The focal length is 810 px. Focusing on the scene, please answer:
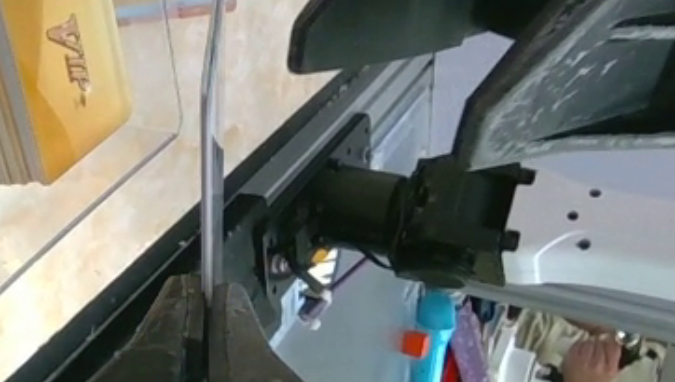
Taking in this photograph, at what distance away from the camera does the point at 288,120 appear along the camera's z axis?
561 mm

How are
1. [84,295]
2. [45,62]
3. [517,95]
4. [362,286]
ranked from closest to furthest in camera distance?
1. [517,95]
2. [45,62]
3. [84,295]
4. [362,286]

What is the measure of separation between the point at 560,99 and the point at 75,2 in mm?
172

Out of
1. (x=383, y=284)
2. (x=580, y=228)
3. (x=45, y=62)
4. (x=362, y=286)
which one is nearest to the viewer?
(x=45, y=62)

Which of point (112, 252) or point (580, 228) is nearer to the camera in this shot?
point (112, 252)

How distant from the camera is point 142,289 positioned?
16.51 inches

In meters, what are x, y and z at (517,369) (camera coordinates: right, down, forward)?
(0.322, 0.330, 1.552)

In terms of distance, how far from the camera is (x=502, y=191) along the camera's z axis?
54.6cm

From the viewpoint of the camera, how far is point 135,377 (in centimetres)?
9.3

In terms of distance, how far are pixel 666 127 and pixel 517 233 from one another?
355 millimetres

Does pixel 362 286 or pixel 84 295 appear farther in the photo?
pixel 362 286

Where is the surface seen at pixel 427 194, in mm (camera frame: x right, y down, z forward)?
(58, 2, 559)

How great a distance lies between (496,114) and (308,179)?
17.43 inches

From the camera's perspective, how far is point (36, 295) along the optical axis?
33.5 centimetres

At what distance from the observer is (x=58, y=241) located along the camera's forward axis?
34.4cm

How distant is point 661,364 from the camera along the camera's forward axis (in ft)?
4.391

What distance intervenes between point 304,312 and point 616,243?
23.8 cm

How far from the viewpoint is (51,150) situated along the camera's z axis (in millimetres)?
264

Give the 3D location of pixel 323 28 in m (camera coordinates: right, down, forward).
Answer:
(-0.004, -0.035, 0.176)

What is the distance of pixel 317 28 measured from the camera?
0.174 m

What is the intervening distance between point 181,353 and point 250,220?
408 millimetres

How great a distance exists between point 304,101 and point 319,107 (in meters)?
0.035

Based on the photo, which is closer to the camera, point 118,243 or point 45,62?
point 45,62
